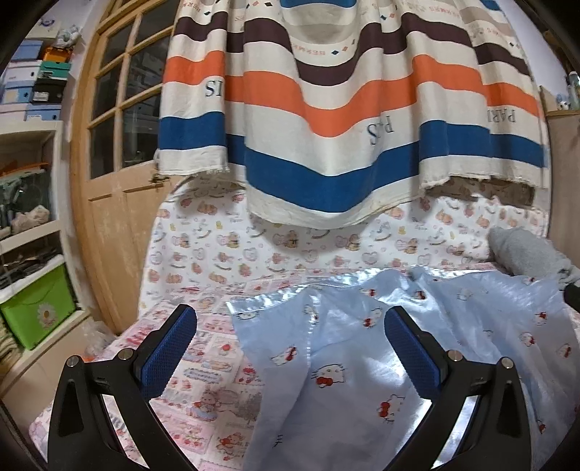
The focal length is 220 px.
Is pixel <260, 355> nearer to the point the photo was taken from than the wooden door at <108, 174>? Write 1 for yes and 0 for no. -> 1
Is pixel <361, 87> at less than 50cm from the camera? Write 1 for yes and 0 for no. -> 1
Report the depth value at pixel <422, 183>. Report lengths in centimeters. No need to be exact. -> Approximately 32cm
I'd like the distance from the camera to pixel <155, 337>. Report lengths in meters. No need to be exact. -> Approximately 0.07m
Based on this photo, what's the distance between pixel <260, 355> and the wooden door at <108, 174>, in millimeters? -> Approximately 936mm
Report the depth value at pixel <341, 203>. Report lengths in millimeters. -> Approximately 345mm
